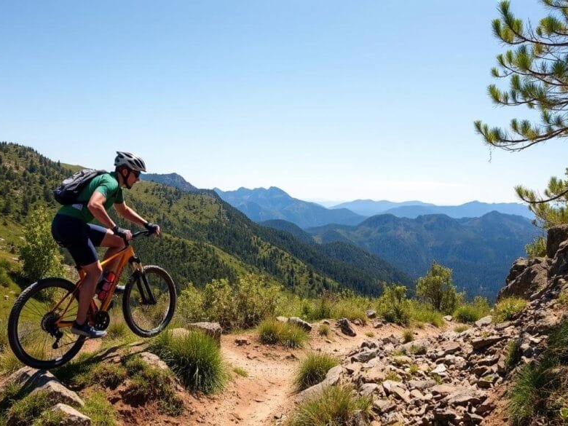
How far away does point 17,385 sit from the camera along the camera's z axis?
652 cm

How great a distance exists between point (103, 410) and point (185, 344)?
217 cm

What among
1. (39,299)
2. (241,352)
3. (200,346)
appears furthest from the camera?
(241,352)

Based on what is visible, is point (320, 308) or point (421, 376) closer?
point (421, 376)

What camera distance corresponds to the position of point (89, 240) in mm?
6671

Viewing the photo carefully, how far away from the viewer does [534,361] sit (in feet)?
20.3

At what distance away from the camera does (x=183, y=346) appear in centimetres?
848

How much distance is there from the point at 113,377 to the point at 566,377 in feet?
24.7

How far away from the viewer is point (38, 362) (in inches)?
273

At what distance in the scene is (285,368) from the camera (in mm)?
11182

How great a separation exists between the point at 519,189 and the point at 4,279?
209 feet

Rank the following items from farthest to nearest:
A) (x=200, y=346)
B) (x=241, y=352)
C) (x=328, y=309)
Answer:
1. (x=328, y=309)
2. (x=241, y=352)
3. (x=200, y=346)

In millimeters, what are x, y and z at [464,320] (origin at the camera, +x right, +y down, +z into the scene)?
(10560, 6274, 21753)

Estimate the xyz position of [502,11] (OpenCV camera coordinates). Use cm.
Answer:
(487, -451, 828)

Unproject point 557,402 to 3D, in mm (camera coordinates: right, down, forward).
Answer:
(3612, 2502, 4874)

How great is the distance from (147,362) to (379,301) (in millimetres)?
18107

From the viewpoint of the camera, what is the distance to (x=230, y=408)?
27.1 ft

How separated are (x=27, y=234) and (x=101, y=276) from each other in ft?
174

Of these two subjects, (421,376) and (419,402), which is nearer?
(419,402)

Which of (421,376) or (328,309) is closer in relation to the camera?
(421,376)

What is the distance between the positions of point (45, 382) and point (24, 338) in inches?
59.9

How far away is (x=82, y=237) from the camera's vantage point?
6.52 m

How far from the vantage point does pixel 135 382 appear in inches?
287
